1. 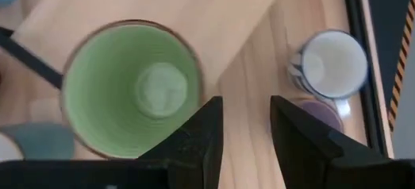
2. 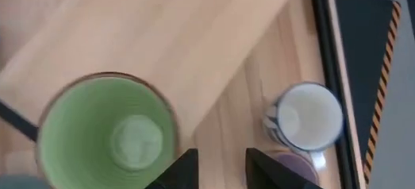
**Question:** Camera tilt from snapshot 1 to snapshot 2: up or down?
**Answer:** up

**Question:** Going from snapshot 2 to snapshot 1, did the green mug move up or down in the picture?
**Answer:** up

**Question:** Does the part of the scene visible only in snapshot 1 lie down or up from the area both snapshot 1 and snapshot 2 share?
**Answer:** down

